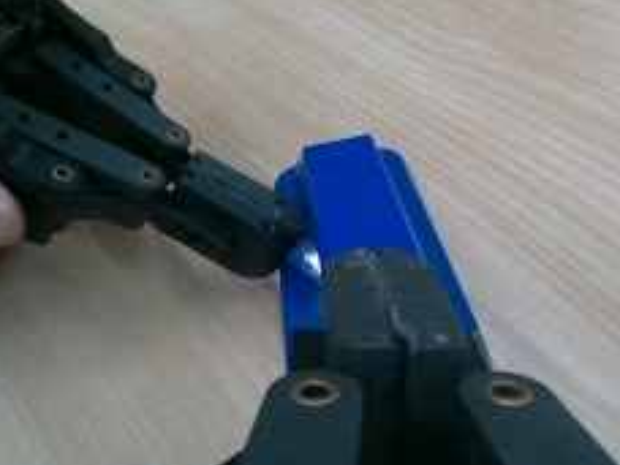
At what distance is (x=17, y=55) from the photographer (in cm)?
16.9

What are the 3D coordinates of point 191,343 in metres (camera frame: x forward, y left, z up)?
(0.189, 0.038, -0.036)

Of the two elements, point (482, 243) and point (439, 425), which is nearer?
point (439, 425)

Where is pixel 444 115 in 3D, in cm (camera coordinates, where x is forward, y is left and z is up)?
(24.1, -5.5, 4.7)

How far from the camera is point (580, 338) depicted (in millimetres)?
169

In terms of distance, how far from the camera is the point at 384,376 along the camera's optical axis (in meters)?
0.08

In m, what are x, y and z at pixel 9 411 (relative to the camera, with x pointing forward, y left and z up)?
(0.184, 0.094, -0.056)

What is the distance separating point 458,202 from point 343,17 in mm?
135

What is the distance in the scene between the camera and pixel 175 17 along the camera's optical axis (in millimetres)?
322

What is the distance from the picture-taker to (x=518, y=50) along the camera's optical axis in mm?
261

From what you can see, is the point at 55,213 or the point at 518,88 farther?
the point at 518,88

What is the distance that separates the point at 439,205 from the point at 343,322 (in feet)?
0.45

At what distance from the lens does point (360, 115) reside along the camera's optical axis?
0.815ft

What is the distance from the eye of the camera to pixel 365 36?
28.5cm

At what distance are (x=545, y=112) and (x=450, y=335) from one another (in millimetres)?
183

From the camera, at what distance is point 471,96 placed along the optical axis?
24.6 cm

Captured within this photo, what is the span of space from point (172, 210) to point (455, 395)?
11.5 centimetres

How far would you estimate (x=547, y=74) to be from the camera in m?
0.25

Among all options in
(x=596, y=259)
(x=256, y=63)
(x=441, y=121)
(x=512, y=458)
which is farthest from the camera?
(x=256, y=63)

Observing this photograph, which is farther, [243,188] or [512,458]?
[243,188]

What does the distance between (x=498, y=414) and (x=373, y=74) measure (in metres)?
0.22

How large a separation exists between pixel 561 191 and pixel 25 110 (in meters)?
0.17

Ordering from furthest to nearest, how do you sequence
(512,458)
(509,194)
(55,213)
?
(509,194), (55,213), (512,458)
